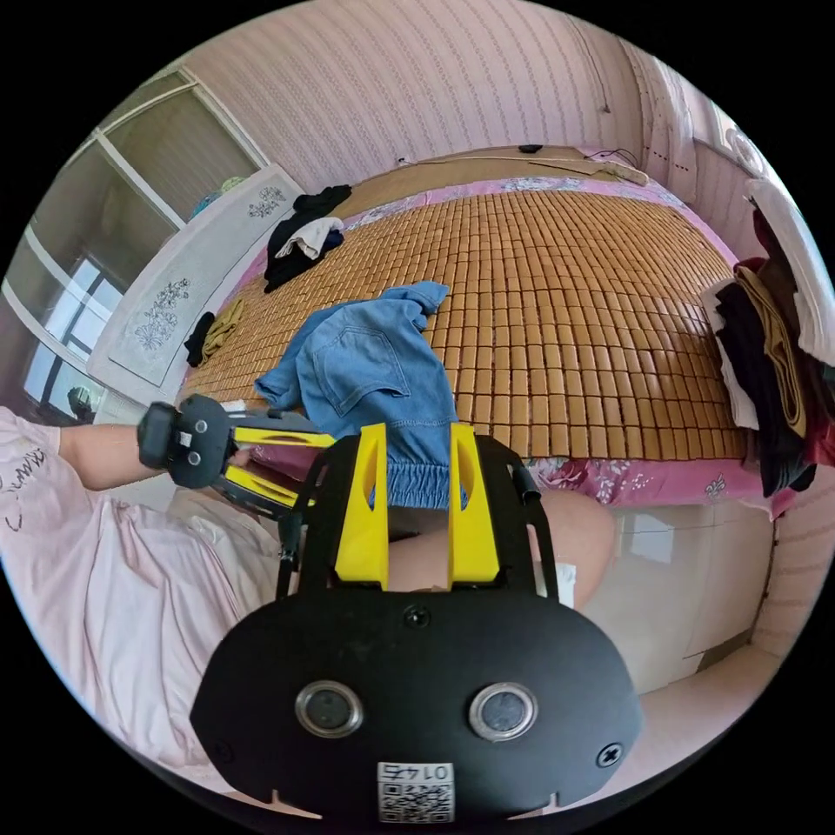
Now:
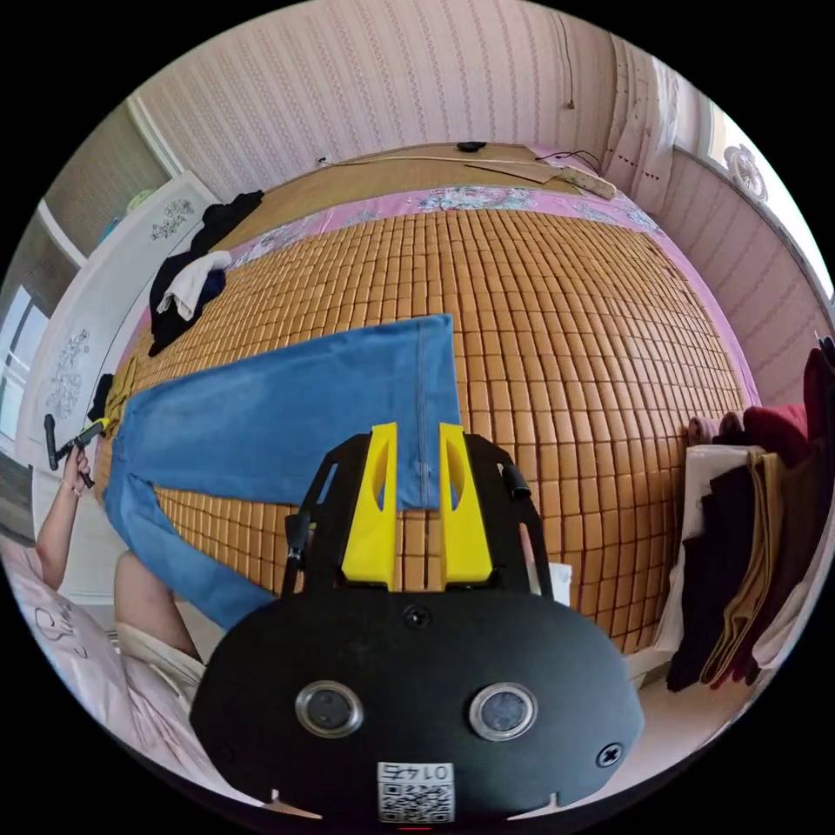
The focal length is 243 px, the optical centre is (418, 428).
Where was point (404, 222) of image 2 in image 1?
[489, 199]
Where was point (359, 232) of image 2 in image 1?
[455, 206]
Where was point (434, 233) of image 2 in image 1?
[515, 204]
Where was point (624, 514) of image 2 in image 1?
[672, 334]
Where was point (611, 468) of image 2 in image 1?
[654, 308]
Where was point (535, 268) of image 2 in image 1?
[586, 220]
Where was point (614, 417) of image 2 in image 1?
[649, 286]
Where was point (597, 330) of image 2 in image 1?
[632, 249]
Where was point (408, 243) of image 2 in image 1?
[498, 208]
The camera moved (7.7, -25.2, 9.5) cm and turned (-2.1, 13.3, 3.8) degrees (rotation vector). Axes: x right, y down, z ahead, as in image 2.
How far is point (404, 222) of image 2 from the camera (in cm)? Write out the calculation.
In image 1: (489, 199)
Lens distortion: too large to triangulate
Depth by eye ≈ 40.6 cm
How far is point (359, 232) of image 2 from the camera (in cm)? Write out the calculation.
In image 1: (455, 206)
Lens distortion: too large to triangulate
Depth by eye ≈ 41.5 cm
